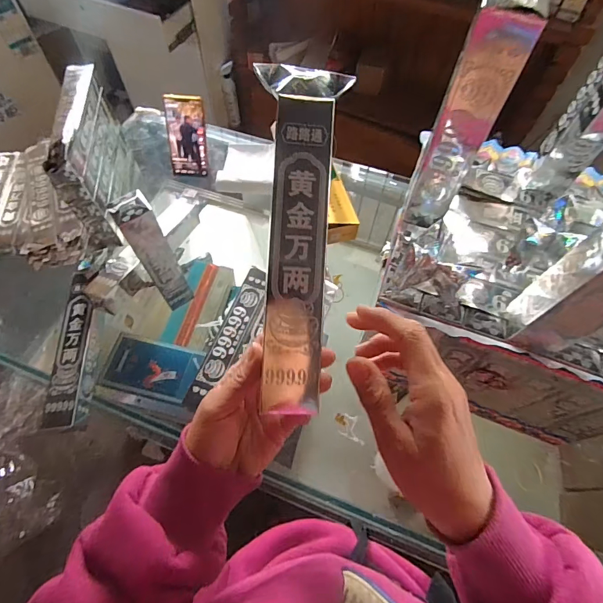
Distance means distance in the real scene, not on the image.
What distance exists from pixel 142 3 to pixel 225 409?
1.661 m

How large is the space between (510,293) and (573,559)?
21.9 cm

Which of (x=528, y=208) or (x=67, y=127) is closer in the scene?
(x=528, y=208)

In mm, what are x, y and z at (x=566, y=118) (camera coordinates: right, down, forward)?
(284, -198, 393)

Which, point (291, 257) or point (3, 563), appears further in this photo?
point (3, 563)

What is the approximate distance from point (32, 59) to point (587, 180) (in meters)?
1.827

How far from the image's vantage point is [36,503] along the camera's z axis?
3.849ft

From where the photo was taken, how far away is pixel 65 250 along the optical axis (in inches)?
24.06

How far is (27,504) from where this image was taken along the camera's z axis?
3.801 feet

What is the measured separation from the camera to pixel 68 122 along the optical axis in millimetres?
520

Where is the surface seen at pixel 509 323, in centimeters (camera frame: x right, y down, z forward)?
(20.4, 1.8, 38.5)

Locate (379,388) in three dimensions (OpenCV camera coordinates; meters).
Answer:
(0.050, 0.054, 0.258)

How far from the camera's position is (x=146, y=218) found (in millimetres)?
449

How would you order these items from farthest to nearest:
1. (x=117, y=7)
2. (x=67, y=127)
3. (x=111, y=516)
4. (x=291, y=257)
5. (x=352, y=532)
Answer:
(x=117, y=7)
(x=67, y=127)
(x=352, y=532)
(x=111, y=516)
(x=291, y=257)

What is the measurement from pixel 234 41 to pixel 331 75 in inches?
58.48

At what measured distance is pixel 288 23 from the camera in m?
1.377

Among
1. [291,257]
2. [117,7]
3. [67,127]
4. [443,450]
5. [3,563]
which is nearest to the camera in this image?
[443,450]

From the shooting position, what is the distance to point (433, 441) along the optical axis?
0.808ft

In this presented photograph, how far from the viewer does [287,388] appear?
11.16 inches

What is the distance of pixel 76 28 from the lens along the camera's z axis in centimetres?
136.9

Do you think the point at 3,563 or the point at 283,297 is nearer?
the point at 283,297

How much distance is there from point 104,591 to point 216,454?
11.0 centimetres

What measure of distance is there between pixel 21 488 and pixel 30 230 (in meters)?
0.789
